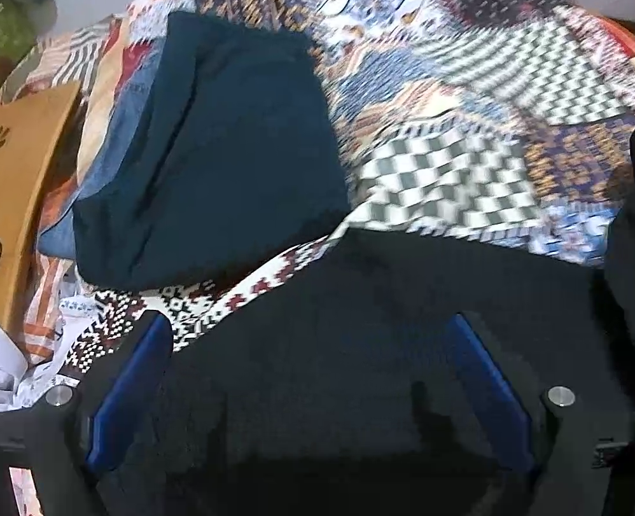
Which lies at the greater depth: pixel <203, 483> or pixel <177, 389>? Answer: Pixel <177, 389>.
Which of pixel <161, 5> and pixel <592, 263> is the camera farther from? Answer: Pixel <161, 5>.
Quick check: how far is pixel <177, 389> from pixel <203, 483>? Answer: ~6.2 centimeters.
Tell me the distance from the viewpoint to pixel <57, 245>. Answer: ~32.0 centimeters.
What's the depth of pixel <516, 345> in this frame? Answer: ~18.5 centimeters.
what is distance of pixel <121, 34> to the camera Answer: ~51.3 centimeters.
